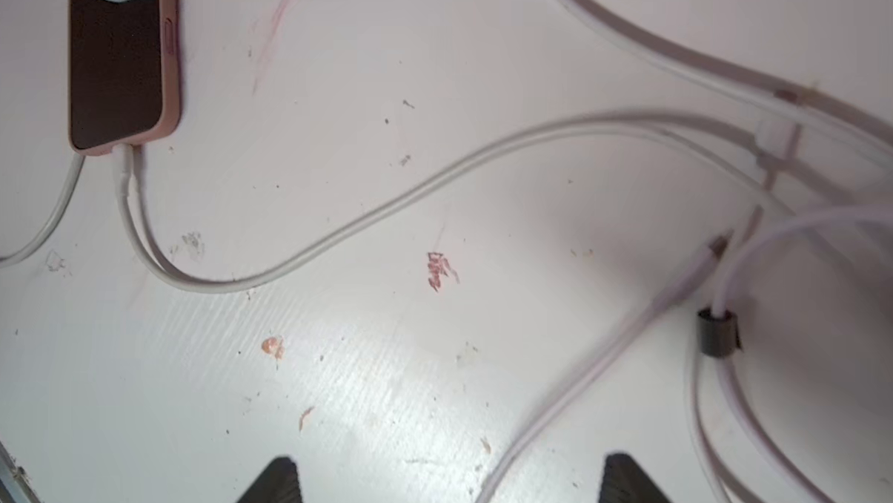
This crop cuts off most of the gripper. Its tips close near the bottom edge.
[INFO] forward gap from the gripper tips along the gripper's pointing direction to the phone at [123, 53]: 9.1 inches
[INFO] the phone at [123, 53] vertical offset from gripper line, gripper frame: 1.2 inches up
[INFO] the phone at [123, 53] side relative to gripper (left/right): Left
